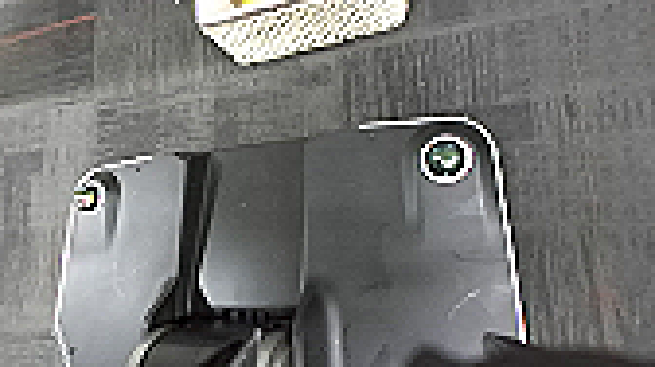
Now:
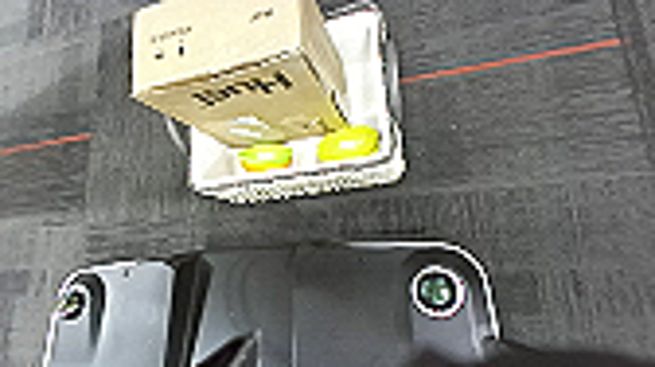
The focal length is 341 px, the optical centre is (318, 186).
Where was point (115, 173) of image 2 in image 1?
[119, 50]
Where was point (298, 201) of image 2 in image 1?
[302, 56]
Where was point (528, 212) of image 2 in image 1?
[528, 44]
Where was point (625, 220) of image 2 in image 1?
[622, 41]
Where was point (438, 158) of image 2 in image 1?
[441, 0]
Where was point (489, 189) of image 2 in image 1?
[489, 26]
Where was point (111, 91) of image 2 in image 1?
out of view
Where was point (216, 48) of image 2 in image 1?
out of view
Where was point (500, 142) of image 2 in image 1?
out of view
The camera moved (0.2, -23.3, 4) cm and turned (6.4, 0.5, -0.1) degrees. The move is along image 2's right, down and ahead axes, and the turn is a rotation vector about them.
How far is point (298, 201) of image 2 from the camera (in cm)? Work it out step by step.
Same point in image 1: (302, 56)
Lens distortion: small
With the camera's turn undone = (302, 56) rotated by (-6.4, -0.5, 0.1) degrees = (300, 98)
Parallax in y = 98 - 201 = -103 px
Pixels from centre = 98 - 186 = -88 px
Depth = (focal length × move down - pixels from centre × move ahead) / parallax = (341 × (-23.3) - (-88) × 4) / (-103) = (-7945.3 - (-352)) / (-103) = -7593.3 / (-103) = 73.7 cm
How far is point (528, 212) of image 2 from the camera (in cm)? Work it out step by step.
Same point in image 1: (528, 44)
Lens distortion: small
With the camera's turn undone = (528, 44) rotated by (-6.4, -0.5, 0.1) degrees = (516, 88)
Parallax in y = 88 - 212 = -124 px
Pixels from centre = 88 - 186 = -98 px
Depth = (focal length × move down - pixels from centre × move ahead) / parallax = (341 × (-23.3) - (-98) × 4) / (-124) = (-7945.3 - (-392)) / (-124) = -7553.3 / (-124) = 60.9 cm
